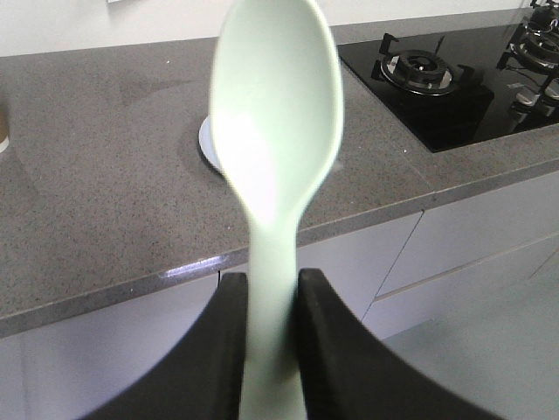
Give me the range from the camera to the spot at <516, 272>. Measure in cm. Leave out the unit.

140.1

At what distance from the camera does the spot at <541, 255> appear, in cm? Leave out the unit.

137.0

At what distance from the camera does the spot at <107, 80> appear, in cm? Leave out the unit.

85.2

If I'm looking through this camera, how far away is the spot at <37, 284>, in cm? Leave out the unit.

54.2

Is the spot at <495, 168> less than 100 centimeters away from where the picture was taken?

yes

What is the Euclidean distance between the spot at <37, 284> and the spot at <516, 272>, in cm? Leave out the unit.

138.8

